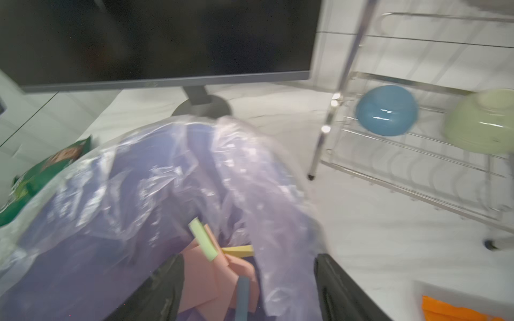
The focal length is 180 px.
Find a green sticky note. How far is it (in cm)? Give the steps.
Position in the image: (203, 239)
Edges: (192, 220), (214, 258)
Apparent size = sqrt((214 - 192)^2 + (258 - 220)^2) = 44 px
Physical size: about 7.0 cm
Distance from the camera = focal length * physical size / apparent size = 180 * 7.0 / 44 = 28.6 cm
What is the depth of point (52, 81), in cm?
40.0
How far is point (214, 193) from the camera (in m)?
0.263
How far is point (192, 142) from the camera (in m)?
0.186
